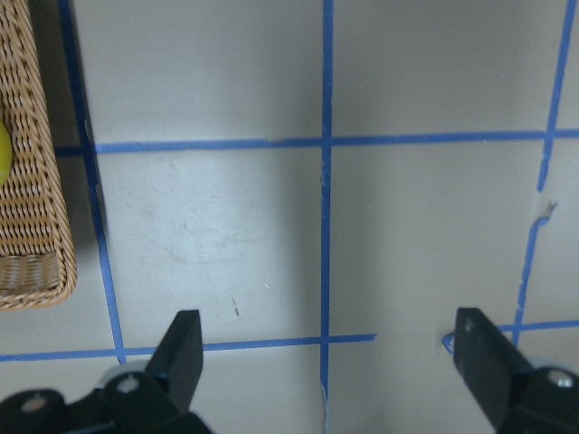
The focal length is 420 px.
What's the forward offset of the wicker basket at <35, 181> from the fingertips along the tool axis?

9 inches.

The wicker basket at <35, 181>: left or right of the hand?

Left.

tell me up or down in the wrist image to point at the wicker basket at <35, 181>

Up.

